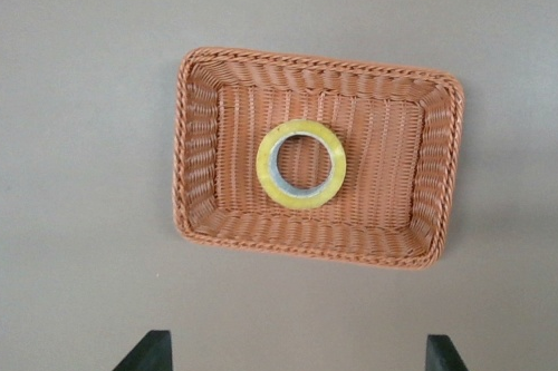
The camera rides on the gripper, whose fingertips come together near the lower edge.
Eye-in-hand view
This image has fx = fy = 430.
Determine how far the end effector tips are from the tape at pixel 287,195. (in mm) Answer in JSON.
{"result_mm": 395}

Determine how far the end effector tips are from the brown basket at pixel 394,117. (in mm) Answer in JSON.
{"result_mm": 447}

